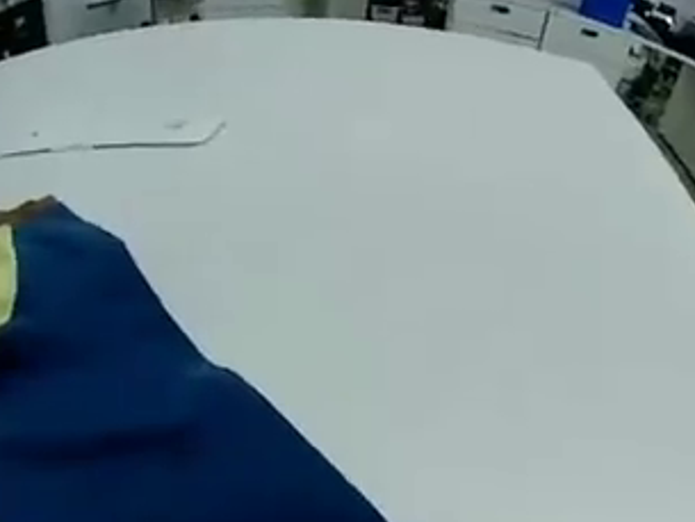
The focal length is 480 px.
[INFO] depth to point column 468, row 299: 251 mm
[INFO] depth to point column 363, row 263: 271 mm
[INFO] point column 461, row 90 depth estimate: 548 mm
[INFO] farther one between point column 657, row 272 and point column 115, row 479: Point column 657, row 272
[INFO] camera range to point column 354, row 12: 4051 mm
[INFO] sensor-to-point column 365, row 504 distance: 146 mm
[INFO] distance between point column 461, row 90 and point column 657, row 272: 345 mm
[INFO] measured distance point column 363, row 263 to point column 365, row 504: 148 mm
